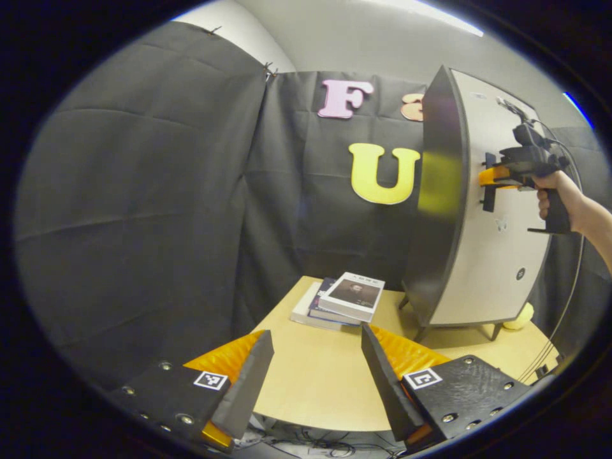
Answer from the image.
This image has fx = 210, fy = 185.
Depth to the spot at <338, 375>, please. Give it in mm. around 388 mm
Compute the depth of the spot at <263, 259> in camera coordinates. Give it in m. around 1.034 m
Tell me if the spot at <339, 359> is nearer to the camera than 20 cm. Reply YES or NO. NO
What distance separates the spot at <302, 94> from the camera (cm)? around 94.3 cm
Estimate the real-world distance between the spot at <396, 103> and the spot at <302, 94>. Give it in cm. around 55.0 cm
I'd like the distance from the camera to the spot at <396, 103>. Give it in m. around 0.866 m
